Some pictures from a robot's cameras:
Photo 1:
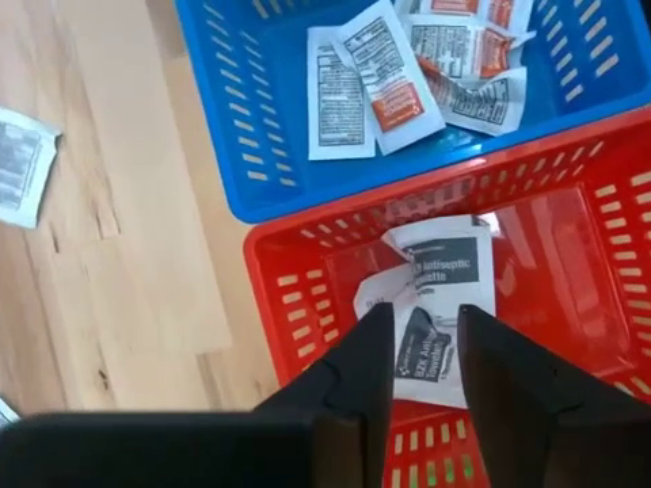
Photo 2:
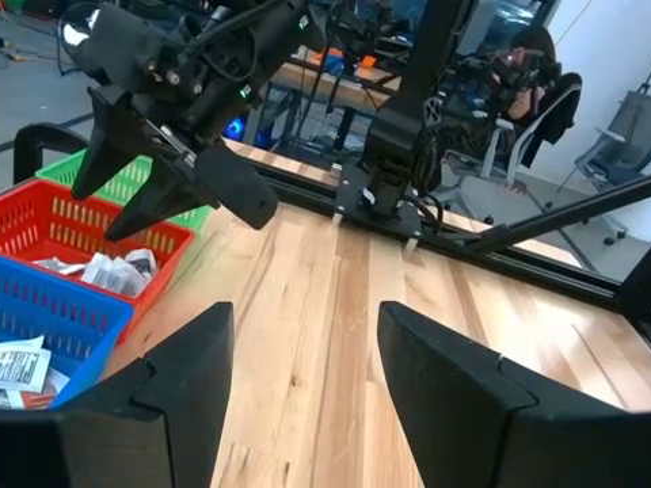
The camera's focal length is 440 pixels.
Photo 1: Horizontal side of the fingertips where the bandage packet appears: left
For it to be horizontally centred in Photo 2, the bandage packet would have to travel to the right.
